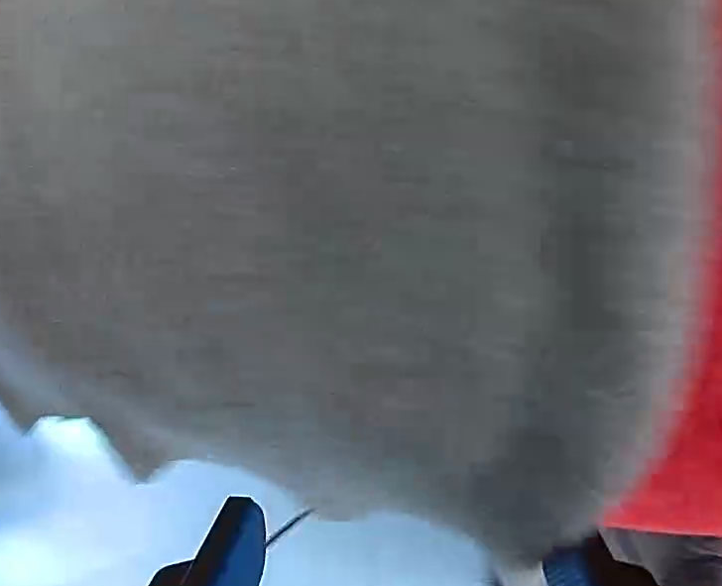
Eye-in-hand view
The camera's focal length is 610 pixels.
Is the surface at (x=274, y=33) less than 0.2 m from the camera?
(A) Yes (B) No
A
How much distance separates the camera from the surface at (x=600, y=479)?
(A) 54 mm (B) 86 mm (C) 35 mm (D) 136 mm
B
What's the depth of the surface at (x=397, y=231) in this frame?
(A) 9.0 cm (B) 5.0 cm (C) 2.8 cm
A
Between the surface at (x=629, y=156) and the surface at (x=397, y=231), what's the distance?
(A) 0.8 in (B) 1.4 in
B
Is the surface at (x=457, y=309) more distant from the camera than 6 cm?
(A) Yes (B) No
A
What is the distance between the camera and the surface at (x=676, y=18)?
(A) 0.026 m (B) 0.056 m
B
